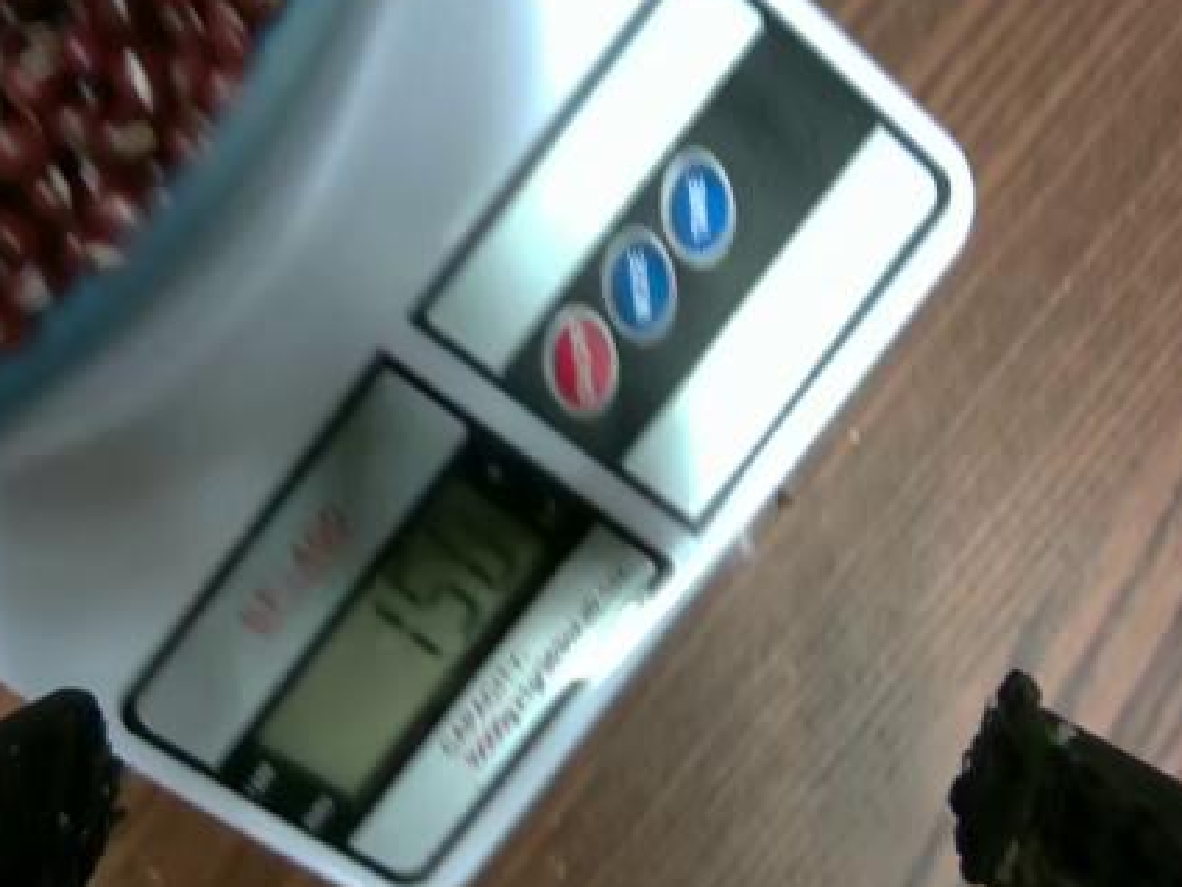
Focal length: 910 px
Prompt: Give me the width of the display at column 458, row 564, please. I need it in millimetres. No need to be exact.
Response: 20 mm

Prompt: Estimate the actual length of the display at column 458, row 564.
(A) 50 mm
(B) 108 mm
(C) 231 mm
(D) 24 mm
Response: A

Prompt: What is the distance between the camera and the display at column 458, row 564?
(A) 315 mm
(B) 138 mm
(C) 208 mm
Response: B

